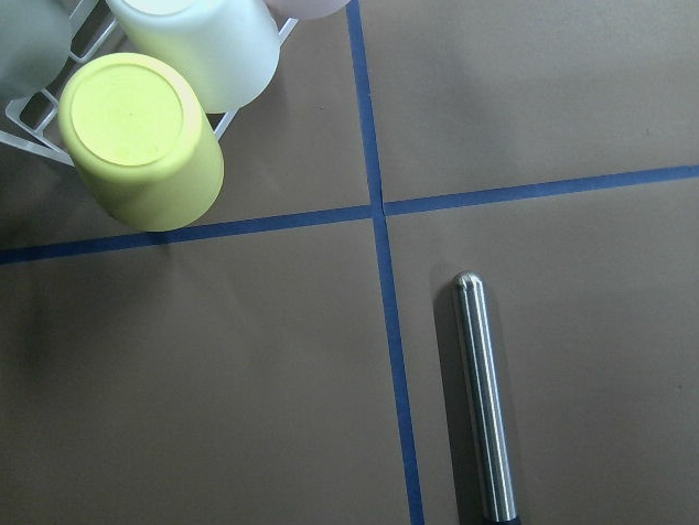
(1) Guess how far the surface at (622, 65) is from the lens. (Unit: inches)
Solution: 14.9 inches.
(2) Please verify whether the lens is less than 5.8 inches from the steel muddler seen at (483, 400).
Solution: No.
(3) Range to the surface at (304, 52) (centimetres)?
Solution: 37.2 centimetres.
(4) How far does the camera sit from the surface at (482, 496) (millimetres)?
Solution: 363 millimetres.
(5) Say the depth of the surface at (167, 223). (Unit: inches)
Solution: 10.8 inches.
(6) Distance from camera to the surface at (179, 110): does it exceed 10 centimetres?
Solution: Yes.
